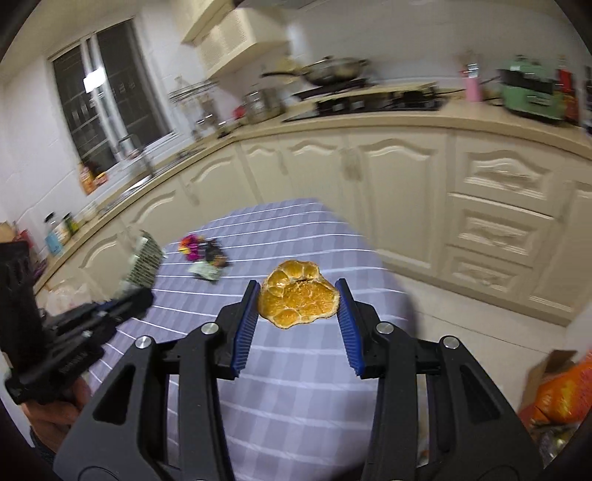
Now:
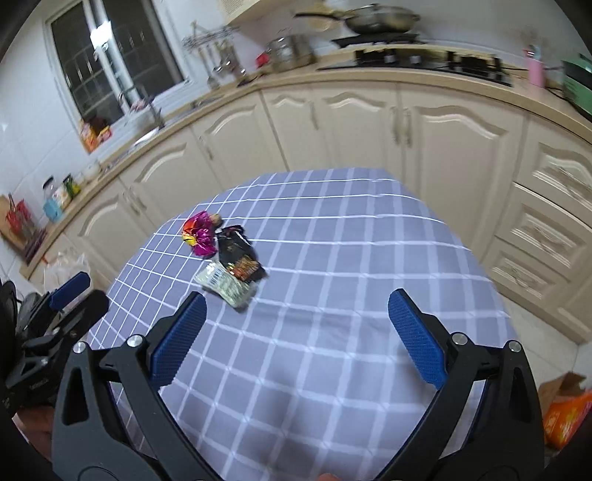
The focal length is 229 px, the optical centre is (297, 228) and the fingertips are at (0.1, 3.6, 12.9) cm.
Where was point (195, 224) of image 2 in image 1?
[189, 240]
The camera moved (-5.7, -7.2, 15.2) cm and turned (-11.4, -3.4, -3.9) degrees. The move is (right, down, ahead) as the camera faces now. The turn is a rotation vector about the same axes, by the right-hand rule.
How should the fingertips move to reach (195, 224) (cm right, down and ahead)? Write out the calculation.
In image 1: (189, 240)
Lens distortion: small
With the camera's turn undone = (189, 240) rotated by (11.4, 3.4, 3.9) degrees = (205, 188)
Parallax in y = 188 − 224 = -36 px
Pixels from centre = 188 − 228 = -40 px
Depth = (focal length × move down − pixels from centre × move ahead) / parallax = (229 × (-7.2) − (-40) × 15.2) / (-36) = (-1648.8 − (-608)) / (-36) = -1040.8 / (-36) = 28.9 cm
Right of the camera ≈ -13.9 cm
Down from the camera ≈ -0.6 cm
From the fingertips = (right, down, depth) − fingertips = (-13.9, -0.6, 28.9) − (0.1, 3.6, 12.9) = (-14.0, -4.2, 16.0) cm
Is that point where the fingertips would close? no
